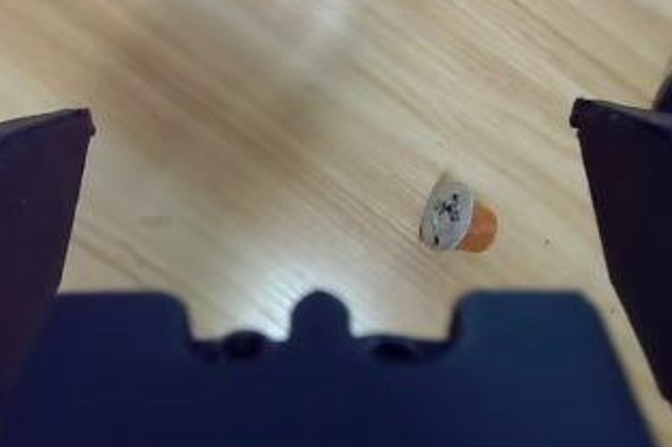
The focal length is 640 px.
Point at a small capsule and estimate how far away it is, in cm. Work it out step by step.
Pixel: (459, 214)
Edge pixels: (426, 205), (493, 238)
Apparent size = √((493 − 426)² + (238 − 205)²) = 75 px
True size ≈ 3.8 cm
Distance from the camera = focal length × true size ÷ apparent size = 640 × 3.8 ÷ 75 = 32.4 cm
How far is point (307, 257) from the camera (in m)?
0.315
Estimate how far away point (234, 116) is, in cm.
31.7
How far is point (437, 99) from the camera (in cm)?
33.3
